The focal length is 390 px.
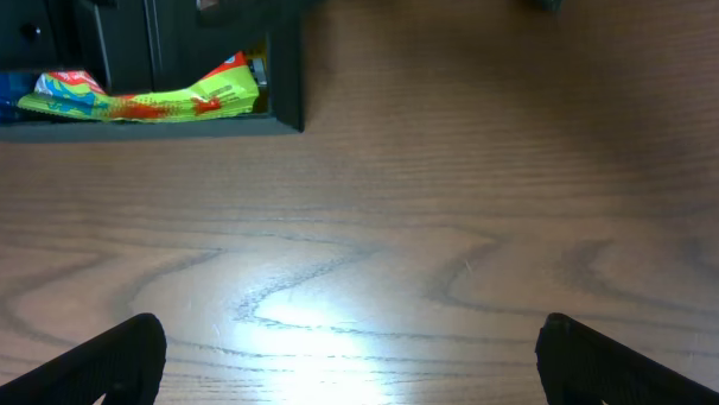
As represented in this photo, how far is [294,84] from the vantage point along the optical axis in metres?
0.242

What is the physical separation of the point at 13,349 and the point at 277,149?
0.838 feet

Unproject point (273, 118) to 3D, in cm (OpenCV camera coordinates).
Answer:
(-4.3, -4.2, 19.2)

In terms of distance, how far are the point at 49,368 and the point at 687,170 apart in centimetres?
34.3

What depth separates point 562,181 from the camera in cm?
26.6

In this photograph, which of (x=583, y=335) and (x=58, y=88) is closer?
(x=583, y=335)

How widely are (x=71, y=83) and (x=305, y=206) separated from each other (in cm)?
15.0

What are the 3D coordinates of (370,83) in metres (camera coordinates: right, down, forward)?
(0.008, -0.081, 0.265)

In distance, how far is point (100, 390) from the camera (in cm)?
7.0

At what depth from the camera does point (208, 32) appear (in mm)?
94

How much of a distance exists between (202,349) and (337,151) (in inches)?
6.98

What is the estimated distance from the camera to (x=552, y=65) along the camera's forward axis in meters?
0.261

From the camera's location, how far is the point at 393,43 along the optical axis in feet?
0.861

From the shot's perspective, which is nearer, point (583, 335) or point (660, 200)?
point (583, 335)

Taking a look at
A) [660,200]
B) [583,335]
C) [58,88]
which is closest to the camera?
[583,335]

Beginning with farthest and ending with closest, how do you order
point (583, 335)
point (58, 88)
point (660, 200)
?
point (660, 200) > point (58, 88) > point (583, 335)

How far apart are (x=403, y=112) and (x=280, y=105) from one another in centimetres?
9.6

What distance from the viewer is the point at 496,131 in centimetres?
26.5

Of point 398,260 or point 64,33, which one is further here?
point 398,260

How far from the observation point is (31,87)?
0.678ft

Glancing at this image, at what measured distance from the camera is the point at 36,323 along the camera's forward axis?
282 millimetres

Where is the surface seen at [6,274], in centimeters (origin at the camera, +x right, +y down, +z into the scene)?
(-26.6, 5.5, 28.0)

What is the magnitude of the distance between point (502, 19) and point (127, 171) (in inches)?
11.11
